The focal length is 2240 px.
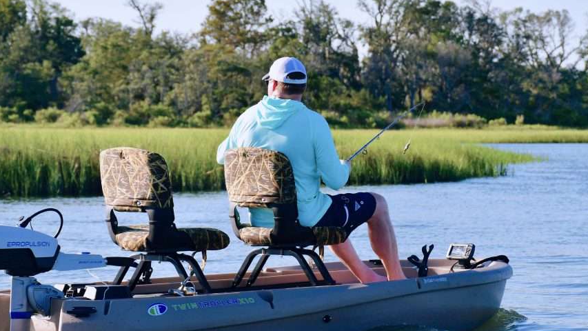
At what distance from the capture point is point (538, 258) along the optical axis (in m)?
20.9

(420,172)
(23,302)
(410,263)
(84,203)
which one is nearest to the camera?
(23,302)

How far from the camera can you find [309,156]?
12.3 m

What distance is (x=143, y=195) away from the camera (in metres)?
11.9

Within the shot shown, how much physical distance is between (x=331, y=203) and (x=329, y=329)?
0.74 meters

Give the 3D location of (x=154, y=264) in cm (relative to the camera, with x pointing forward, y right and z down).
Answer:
(1962, -123, 87)

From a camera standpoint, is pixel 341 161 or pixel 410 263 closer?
pixel 341 161

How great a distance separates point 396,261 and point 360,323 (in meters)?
0.50

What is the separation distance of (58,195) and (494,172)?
15.0m

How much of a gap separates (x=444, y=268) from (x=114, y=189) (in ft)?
12.0

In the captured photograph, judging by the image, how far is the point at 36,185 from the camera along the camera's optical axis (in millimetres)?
31157

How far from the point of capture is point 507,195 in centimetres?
3506

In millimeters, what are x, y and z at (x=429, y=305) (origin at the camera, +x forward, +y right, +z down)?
(13459, 814, 841)

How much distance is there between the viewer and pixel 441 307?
13.7m

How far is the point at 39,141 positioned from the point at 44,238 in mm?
22396

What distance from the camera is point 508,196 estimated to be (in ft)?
114

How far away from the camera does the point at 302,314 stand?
12475mm

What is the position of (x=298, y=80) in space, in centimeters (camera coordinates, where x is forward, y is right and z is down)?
(1227, 2, -47)

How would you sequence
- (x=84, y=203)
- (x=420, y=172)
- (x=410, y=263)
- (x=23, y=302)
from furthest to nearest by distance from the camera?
1. (x=420, y=172)
2. (x=84, y=203)
3. (x=410, y=263)
4. (x=23, y=302)

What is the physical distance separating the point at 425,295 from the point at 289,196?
5.22 ft

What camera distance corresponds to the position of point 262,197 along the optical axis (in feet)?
40.0

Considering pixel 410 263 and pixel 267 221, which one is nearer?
pixel 267 221

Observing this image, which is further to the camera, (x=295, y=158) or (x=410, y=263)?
(x=410, y=263)
